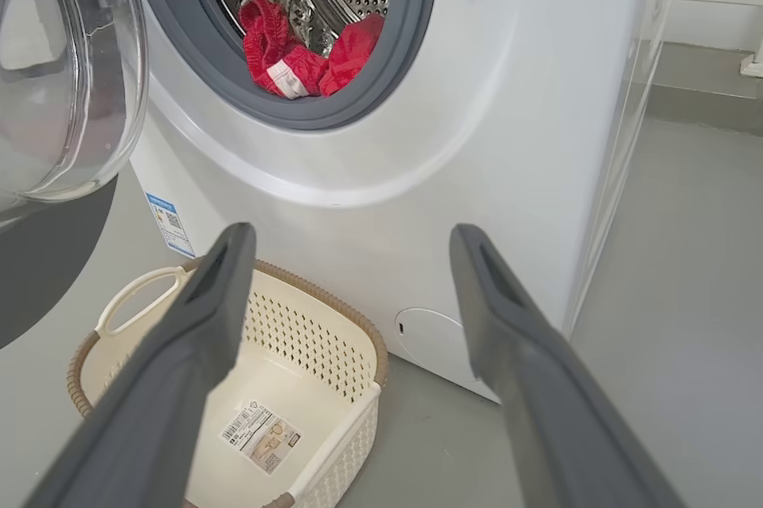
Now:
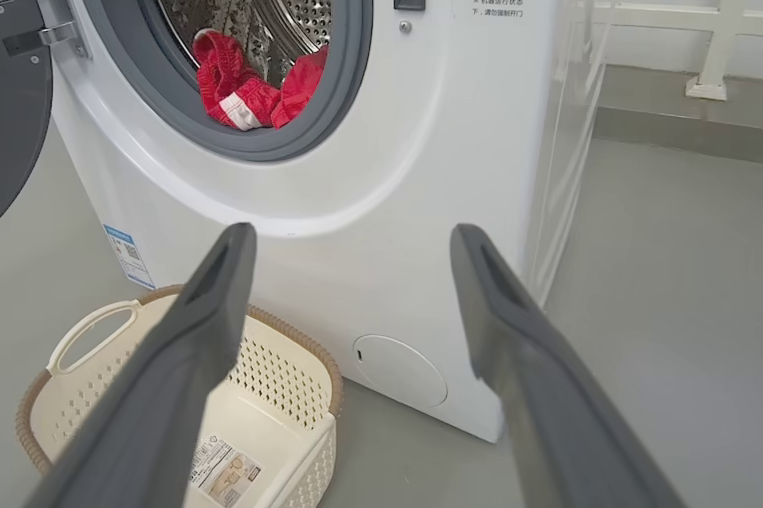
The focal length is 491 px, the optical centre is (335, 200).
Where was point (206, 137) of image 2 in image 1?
[252, 104]
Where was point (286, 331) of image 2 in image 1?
[329, 301]
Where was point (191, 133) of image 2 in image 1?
[237, 100]
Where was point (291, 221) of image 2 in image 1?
[336, 192]
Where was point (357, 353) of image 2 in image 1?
[399, 326]
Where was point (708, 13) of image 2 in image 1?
out of view
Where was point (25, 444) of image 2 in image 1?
[75, 399]
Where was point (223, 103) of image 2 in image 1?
[270, 70]
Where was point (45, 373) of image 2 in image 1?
[94, 334]
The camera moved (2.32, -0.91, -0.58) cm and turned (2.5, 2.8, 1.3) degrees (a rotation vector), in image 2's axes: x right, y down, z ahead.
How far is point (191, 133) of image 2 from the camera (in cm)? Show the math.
Match in image 1: (237, 100)
Lens distortion: small
Corrected for the turn = (237, 100) rotated by (-2.5, -2.8, -1.3) degrees = (211, 124)
Parallax in x = 211 - 191 = 20 px
Pixels from centre = 211 - 335 = -124 px
Depth = (focal length * move right - pixels from centre * move ahead) / parallax = (491 * 2.32 - (-124) * (-0.58)) / 20 = (1139.12 - 71.92) / 20 = 1067.2 / 20 = 53.4 cm
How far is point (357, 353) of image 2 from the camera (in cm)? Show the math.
Match in image 1: (399, 326)
Lens distortion: small
Corrected for the turn = (399, 326) rotated by (-2.5, -2.8, -1.3) degrees = (378, 347)
Parallax in x = 378 - 357 = 21 px
Pixels from centre = 378 - 335 = 43 px
Depth = (focal length * move right - pixels from centre * move ahead) / parallax = (491 * 2.32 - 43 * (-0.58)) / 21 = (1139.12 - (-24.94)) / 21 = 1164.06 / 21 = 55.4 cm
